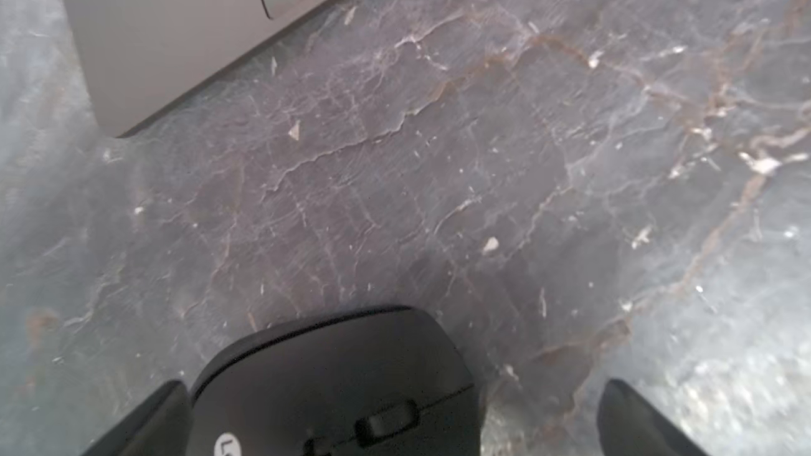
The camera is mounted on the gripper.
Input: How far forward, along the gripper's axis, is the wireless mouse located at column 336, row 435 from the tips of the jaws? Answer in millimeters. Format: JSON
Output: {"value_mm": 7}
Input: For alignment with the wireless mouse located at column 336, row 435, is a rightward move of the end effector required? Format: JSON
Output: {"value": false}
